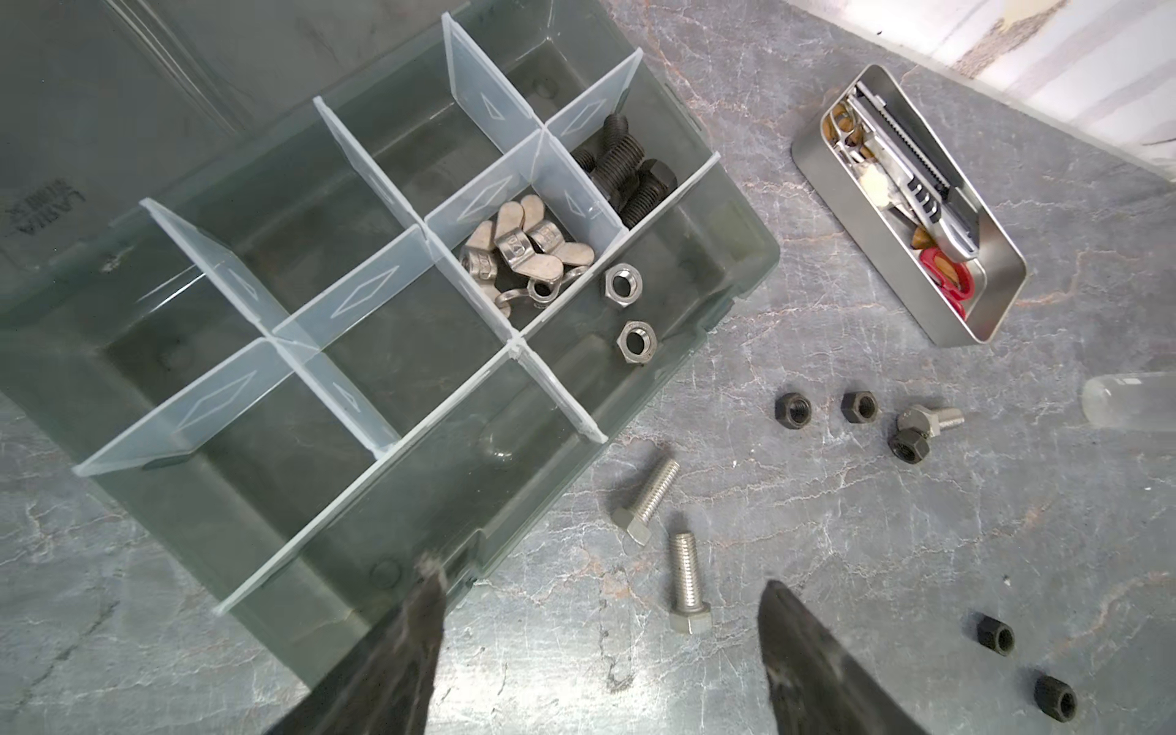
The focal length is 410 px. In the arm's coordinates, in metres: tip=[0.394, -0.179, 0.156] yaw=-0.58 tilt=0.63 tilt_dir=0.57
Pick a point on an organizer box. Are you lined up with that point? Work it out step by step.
Organizer box: pixel (446, 503)
Spot straight below the gripper: (532, 499)
Offset right in the image ~ -0.042 m
Offset up in the image ~ -0.006 m
Image right, in the arm's axes = (cos(yaw), sin(yaw)) = (cos(-0.58), sin(-0.58)) = (0.836, -0.548)
Image up, in the arm's axes = (-sin(yaw), cos(yaw)) = (0.548, 0.836)
Move = offset right * image right + offset up * image up = -0.042 * (0.836, -0.548) + (-0.006) * (0.548, 0.836) = (-0.038, 0.018) m
New position = tip + move = (0.394, -0.179) + (-0.038, 0.018) = (0.356, -0.161) m
Length of the move = sqrt((-0.038)**2 + 0.018**2) = 0.042 m
Lined up (within 0.02 m)? 0.042 >= 0.02, so no
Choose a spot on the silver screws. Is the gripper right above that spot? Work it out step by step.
Silver screws: pixel (686, 582)
Spot straight below the gripper: (532, 499)
Offset right in the image ~ 0.094 m
Offset up in the image ~ -0.054 m
Image right, in the arm's axes = (cos(yaw), sin(yaw)) = (cos(-0.58), sin(-0.58)) = (0.836, -0.548)
Image up, in the arm's axes = (-sin(yaw), cos(yaw)) = (0.548, 0.836)
Move = offset right * image right + offset up * image up = 0.094 * (0.836, -0.548) + (-0.054) * (0.548, 0.836) = (0.049, -0.097) m
New position = tip + move = (0.394, -0.179) + (0.049, -0.097) = (0.443, -0.276) m
Length of the move = sqrt(0.049**2 + (-0.097)**2) = 0.109 m
Lined up (within 0.02 m)? 0.109 >= 0.02, so no
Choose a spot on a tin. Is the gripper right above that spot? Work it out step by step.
Tin: pixel (1002, 280)
Spot straight below the gripper: (532, 499)
Offset right in the image ~ 0.378 m
Offset up in the image ~ 0.135 m
Image right, in the arm's axes = (cos(yaw), sin(yaw)) = (cos(-0.58), sin(-0.58)) = (0.836, -0.548)
Image up, in the arm's axes = (-sin(yaw), cos(yaw)) = (0.548, 0.836)
Move = offset right * image right + offset up * image up = 0.378 * (0.836, -0.548) + 0.135 * (0.548, 0.836) = (0.390, -0.094) m
New position = tip + move = (0.394, -0.179) + (0.390, -0.094) = (0.784, -0.273) m
Length of the move = sqrt(0.390**2 + (-0.094)**2) = 0.401 m
Lined up (within 0.02 m)? 0.401 >= 0.02, so no
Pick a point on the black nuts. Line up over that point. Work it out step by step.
Black nuts: pixel (859, 406)
Spot straight below the gripper: (532, 499)
Offset right in the image ~ 0.241 m
Offset up in the image ~ 0.041 m
Image right, in the arm's axes = (cos(yaw), sin(yaw)) = (cos(-0.58), sin(-0.58)) = (0.836, -0.548)
Image up, in the arm's axes = (-sin(yaw), cos(yaw)) = (0.548, 0.836)
Move = offset right * image right + offset up * image up = 0.241 * (0.836, -0.548) + 0.041 * (0.548, 0.836) = (0.224, -0.098) m
New position = tip + move = (0.394, -0.179) + (0.224, -0.098) = (0.618, -0.277) m
Length of the move = sqrt(0.224**2 + (-0.098)**2) = 0.244 m
Lined up before the move (within 0.02 m)? 0.244 >= 0.02, so no
